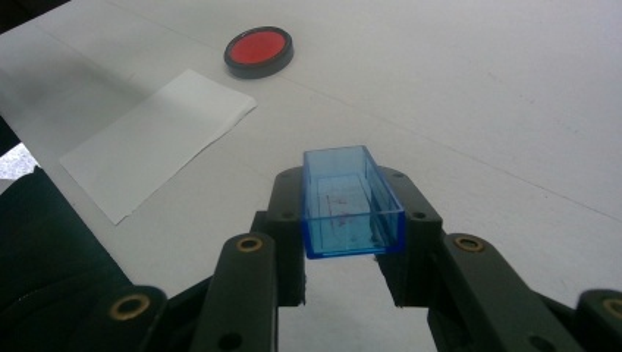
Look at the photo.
Question: Given the spot at pixel x=172, y=222 and the spot at pixel x=165, y=140, return the one closer to the camera.
Answer: spot at pixel x=172, y=222

Question: From the camera, how far is the spot at pixel x=225, y=261 in centimetres?
Answer: 6.5

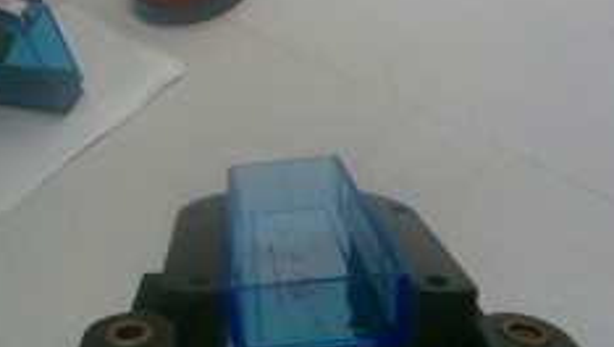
Question: Given the spot at pixel x=208, y=285 and the spot at pixel x=549, y=151, return the one closer to the camera.
Answer: spot at pixel x=208, y=285

Question: From the camera, how far is the spot at pixel x=287, y=127 in centimetres?
Answer: 25.0

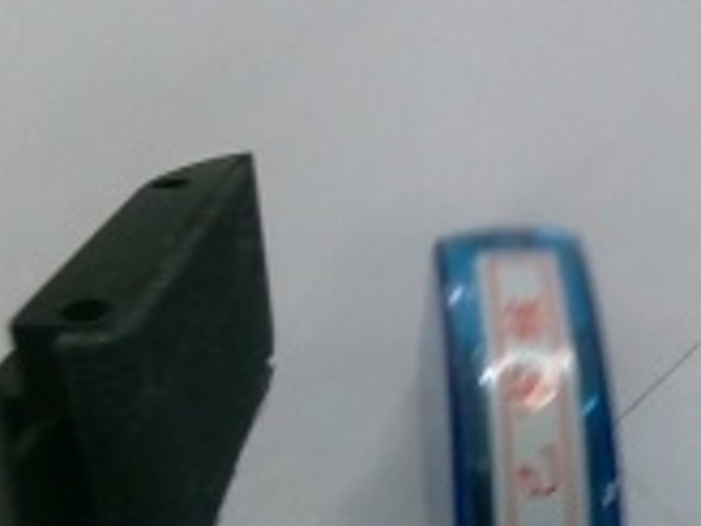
Question: Given the spot at pixel x=472, y=6 and the spot at pixel x=164, y=511, return the one closer to the camera.
Answer: spot at pixel x=164, y=511

Question: From the camera, how far is the spot at pixel x=459, y=109 in centimetres?
Answer: 19.1

